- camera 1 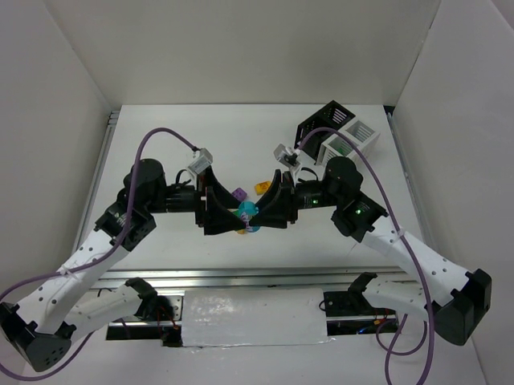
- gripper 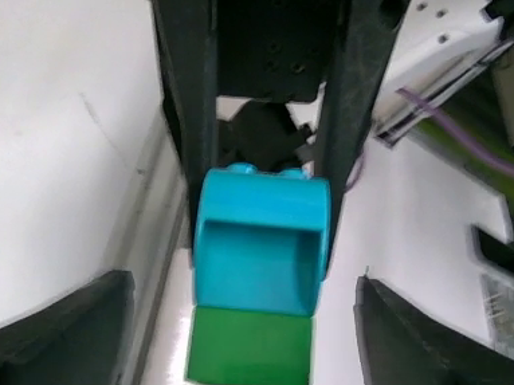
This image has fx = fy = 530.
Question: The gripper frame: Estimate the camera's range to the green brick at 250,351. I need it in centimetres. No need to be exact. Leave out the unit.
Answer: 13

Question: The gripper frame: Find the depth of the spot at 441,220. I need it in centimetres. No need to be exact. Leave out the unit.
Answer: 86

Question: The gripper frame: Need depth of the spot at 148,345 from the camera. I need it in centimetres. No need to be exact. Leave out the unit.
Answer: 48

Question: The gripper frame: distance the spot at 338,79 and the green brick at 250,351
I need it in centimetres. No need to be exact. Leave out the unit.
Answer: 8

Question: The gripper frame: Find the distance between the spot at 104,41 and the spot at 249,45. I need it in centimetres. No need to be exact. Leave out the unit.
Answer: 51

